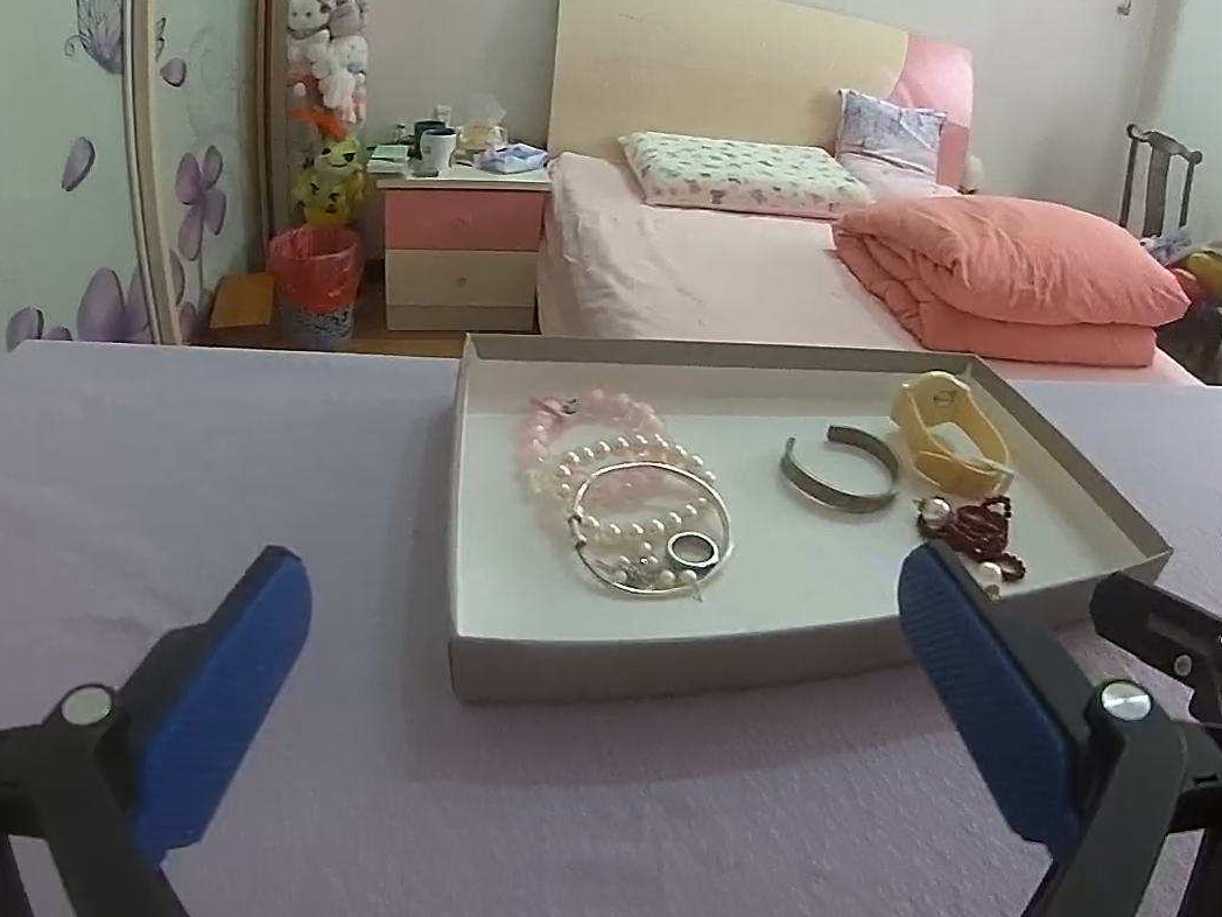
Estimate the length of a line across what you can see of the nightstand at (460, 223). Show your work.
True span ≈ 46.9 cm
Edges: (459, 329), (461, 164)
Apparent span = √((461 - 459)² + (329 - 164)²) = 165 px
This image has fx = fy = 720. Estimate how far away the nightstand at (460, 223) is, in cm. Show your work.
Depth = focal length × true span / apparent span = 720 × 46.9 / 165 = 204.7 cm
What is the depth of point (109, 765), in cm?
5.5
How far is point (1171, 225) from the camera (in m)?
2.222
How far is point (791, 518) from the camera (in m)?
0.322
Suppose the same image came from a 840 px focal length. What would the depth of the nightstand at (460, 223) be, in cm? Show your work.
Depth = focal length × true span / apparent span = 840 × 46.9 / 165 = 238.8 cm
